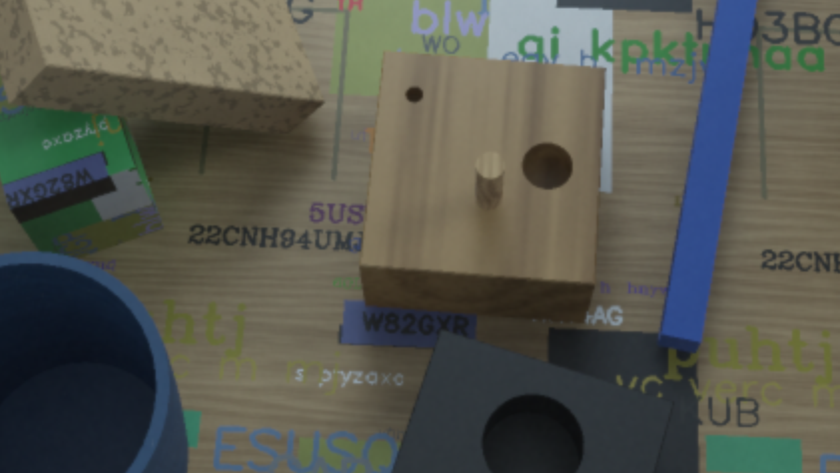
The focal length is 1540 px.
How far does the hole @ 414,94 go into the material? 0.5 cm.
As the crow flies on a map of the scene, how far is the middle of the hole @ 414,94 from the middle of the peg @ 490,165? 4.0 cm.
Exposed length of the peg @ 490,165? 2.3 cm.
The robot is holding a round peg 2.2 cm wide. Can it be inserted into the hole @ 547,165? No.
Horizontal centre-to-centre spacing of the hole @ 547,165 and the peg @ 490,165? 2.0 cm.
